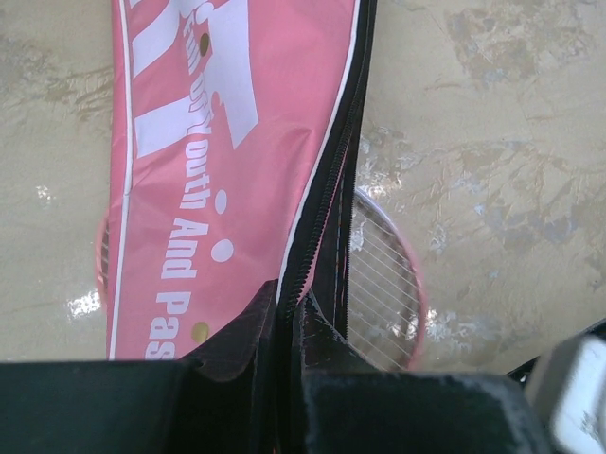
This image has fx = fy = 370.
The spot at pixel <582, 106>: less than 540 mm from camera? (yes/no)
Yes

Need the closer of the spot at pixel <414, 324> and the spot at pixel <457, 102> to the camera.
spot at pixel <414, 324>

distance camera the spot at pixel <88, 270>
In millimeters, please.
258

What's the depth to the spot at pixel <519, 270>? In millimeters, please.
297

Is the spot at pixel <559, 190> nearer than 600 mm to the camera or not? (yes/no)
Yes

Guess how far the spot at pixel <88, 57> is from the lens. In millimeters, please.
288

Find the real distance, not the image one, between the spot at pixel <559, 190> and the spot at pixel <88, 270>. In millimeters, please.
381

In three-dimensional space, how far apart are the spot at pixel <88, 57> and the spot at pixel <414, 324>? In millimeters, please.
328

